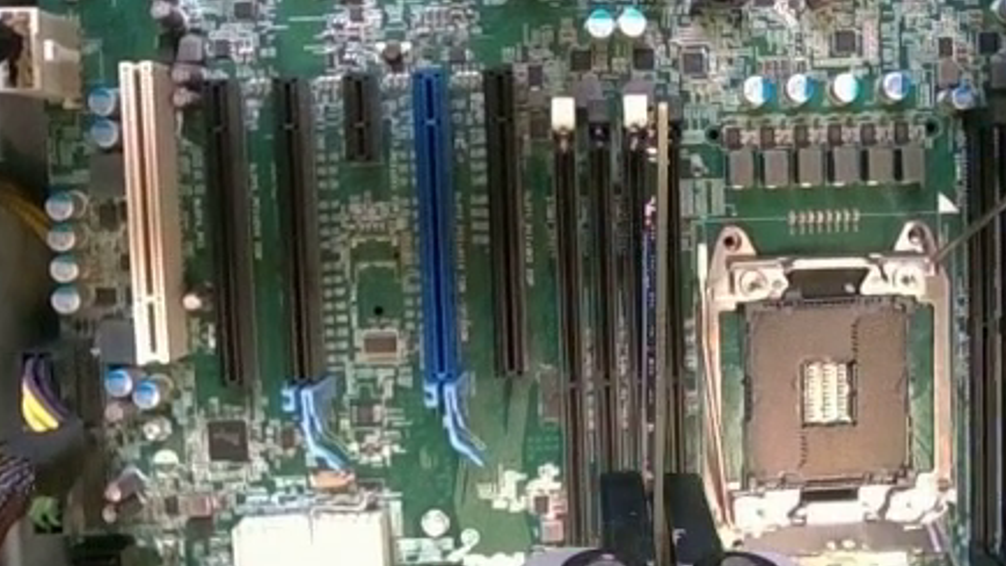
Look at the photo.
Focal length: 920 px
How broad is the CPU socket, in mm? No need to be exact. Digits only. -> 77
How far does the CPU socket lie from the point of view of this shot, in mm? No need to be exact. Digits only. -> 278
